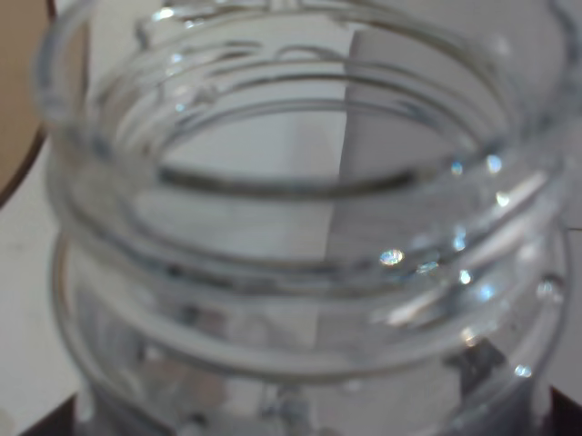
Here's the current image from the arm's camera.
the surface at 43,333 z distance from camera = 20cm.
